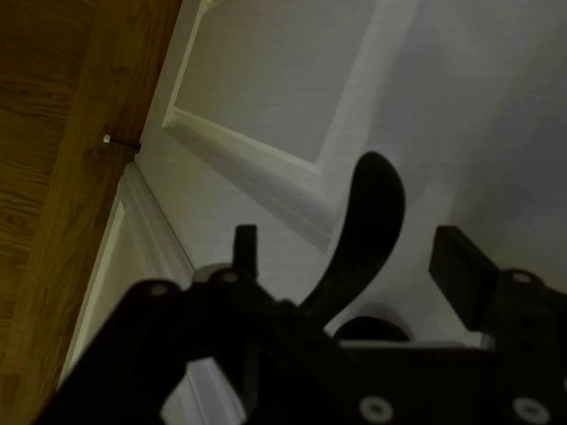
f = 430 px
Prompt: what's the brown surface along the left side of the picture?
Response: it's a wooden floor.

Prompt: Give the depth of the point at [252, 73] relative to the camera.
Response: 45.6cm

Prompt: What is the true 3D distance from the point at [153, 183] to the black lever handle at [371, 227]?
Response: 65.8cm

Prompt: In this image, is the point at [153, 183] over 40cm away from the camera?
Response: Yes

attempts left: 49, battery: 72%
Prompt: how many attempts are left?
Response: there are 49 attempts left.

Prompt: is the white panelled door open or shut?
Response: looks shut

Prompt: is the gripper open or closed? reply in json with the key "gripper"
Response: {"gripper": "open"}

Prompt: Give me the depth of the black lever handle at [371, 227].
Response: 15.0cm

